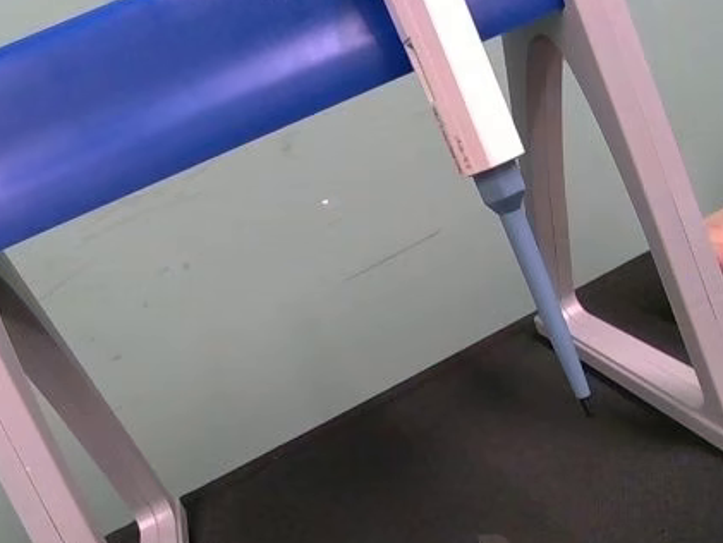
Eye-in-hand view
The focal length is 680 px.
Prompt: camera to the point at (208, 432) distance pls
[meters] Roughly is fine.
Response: 0.69

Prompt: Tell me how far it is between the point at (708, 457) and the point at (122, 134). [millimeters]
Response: 274

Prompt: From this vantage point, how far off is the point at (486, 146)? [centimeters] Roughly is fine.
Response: 24

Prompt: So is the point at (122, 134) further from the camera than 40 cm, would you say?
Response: nope

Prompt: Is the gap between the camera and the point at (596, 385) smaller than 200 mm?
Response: nope

